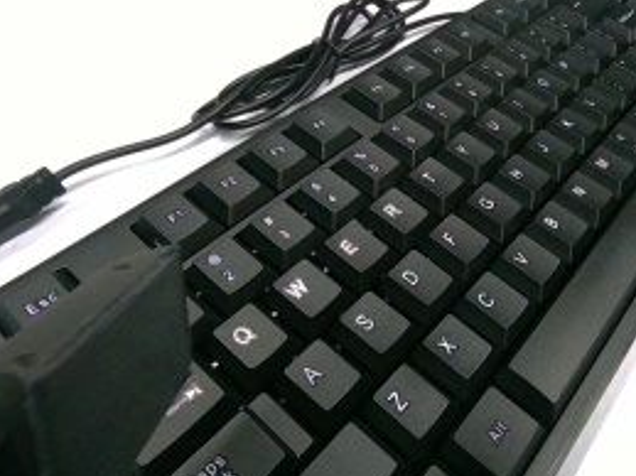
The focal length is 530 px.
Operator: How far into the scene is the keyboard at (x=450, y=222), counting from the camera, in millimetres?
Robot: 153 mm
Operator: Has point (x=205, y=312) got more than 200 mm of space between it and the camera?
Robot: nope
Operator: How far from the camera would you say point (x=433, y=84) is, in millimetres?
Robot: 197 mm
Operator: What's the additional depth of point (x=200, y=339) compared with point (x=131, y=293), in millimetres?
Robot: 58 mm
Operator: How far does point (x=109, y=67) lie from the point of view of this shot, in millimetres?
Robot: 226 mm
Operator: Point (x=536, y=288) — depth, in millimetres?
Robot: 141 mm
